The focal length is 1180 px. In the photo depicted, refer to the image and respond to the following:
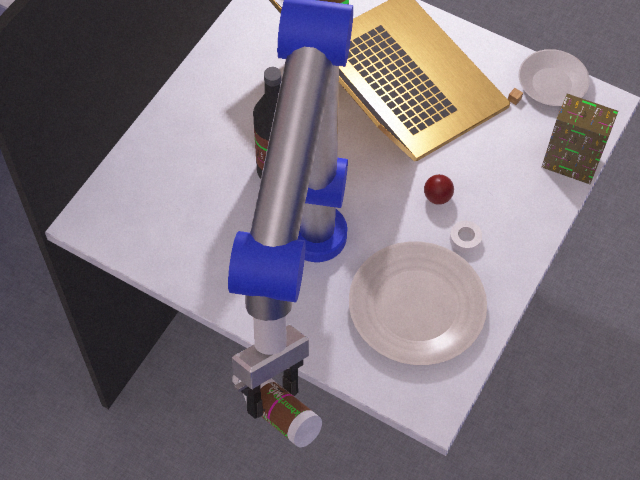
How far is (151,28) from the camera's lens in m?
2.24

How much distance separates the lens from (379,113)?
2.37m

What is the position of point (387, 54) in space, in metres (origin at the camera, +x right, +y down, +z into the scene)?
(0.139, -0.382, 2.437)

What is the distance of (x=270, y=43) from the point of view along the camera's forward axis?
2465mm

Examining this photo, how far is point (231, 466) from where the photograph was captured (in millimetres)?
2921

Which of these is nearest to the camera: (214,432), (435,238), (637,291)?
(435,238)

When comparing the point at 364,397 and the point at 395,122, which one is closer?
the point at 364,397

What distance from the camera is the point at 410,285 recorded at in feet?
7.16

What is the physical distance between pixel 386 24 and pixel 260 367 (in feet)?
3.38

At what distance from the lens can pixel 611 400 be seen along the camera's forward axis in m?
3.02

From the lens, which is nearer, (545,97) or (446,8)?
(545,97)

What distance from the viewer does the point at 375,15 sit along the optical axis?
2.49 metres

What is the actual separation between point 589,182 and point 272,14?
75.1 cm

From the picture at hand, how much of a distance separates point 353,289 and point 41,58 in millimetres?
683

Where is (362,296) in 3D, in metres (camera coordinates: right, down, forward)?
(0.078, 0.103, 2.160)

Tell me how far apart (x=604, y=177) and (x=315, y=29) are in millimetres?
1935

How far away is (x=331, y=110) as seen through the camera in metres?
1.79
